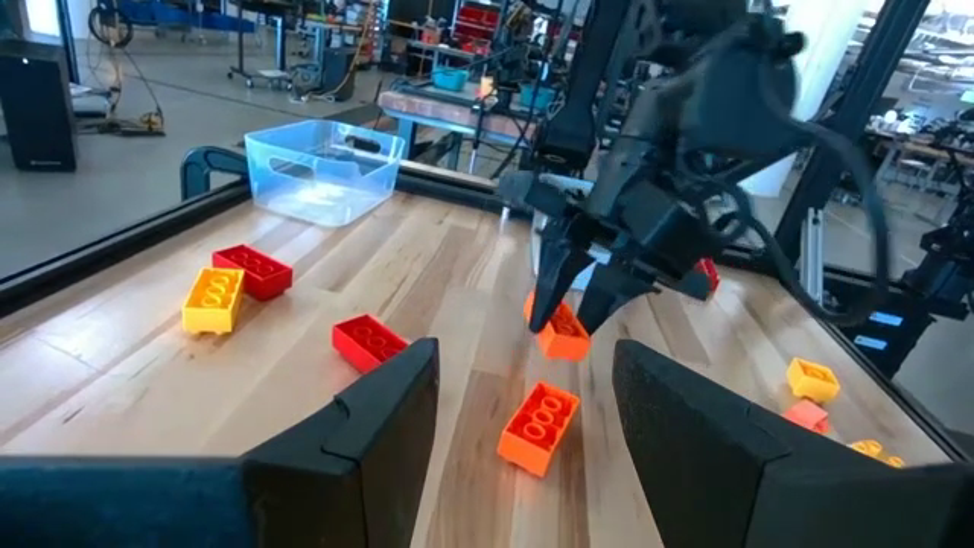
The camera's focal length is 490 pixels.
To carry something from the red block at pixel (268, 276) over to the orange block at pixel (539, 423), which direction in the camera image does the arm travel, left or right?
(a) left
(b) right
b
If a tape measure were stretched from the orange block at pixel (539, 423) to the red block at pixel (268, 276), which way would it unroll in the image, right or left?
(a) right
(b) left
b
